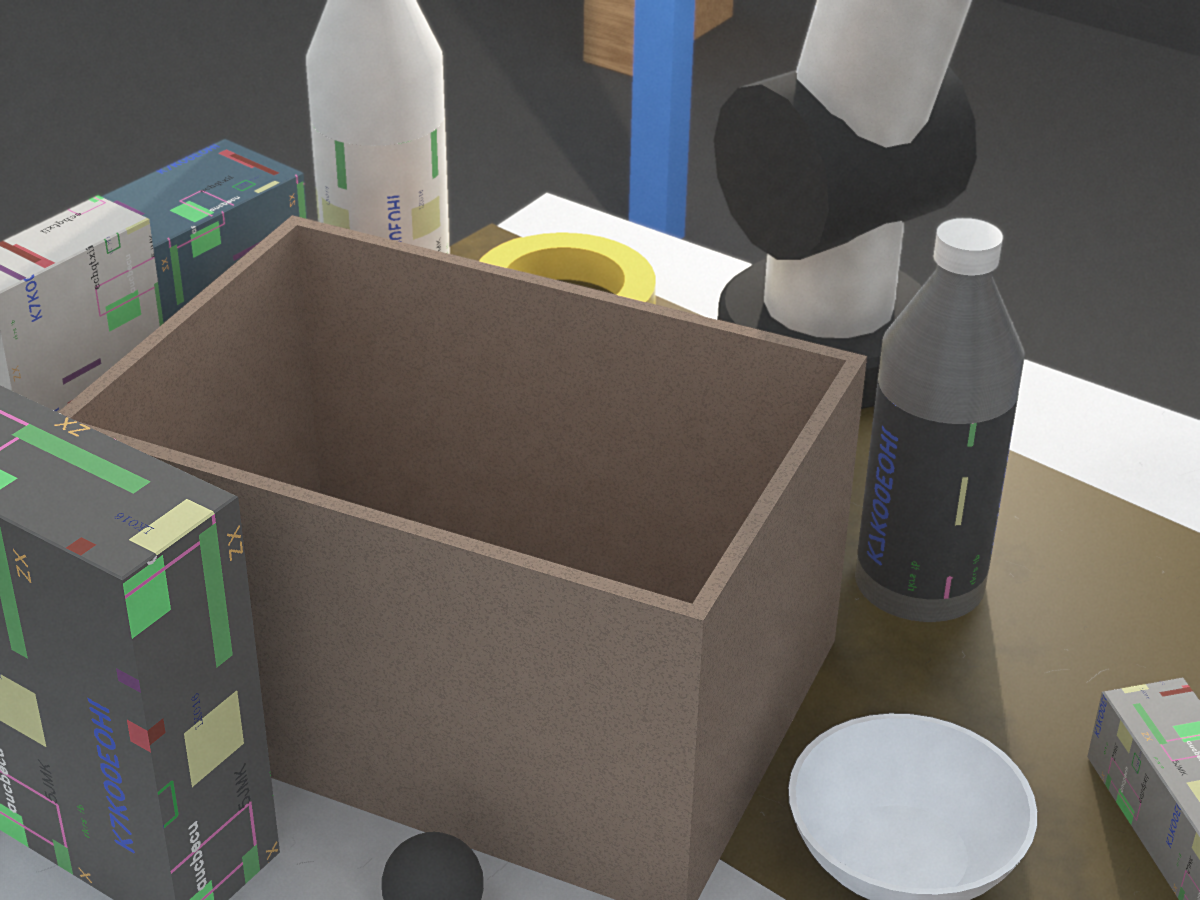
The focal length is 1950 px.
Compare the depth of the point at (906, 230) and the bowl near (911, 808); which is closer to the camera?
The bowl near (911, 808)
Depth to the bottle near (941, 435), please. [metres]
About 0.92 m
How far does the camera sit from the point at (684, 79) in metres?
About 2.61 m
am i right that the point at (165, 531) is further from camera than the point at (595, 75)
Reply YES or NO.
NO
